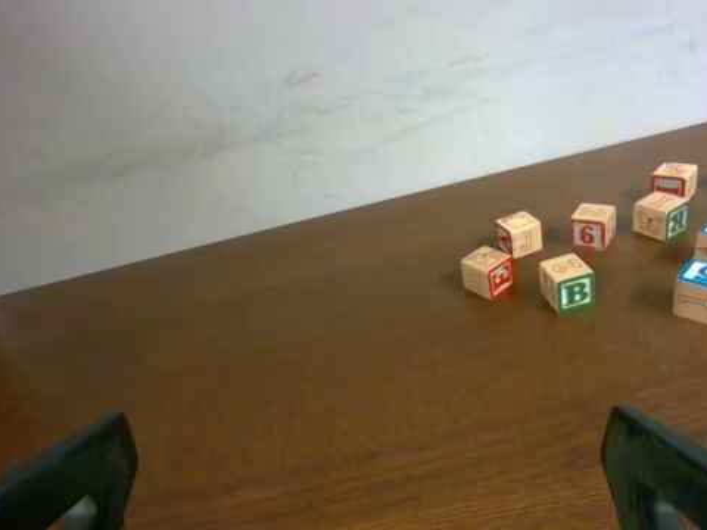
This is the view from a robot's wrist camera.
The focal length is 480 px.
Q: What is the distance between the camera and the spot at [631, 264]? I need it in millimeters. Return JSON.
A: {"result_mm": 389}
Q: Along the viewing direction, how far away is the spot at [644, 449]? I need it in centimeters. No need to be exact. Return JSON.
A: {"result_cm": 8}
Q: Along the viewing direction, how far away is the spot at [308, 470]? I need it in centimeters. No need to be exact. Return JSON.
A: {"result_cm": 30}
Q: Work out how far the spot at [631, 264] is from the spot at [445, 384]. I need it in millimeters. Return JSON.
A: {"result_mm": 197}
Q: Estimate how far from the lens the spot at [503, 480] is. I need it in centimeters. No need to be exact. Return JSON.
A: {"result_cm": 26}
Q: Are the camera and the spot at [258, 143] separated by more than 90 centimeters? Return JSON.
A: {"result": false}
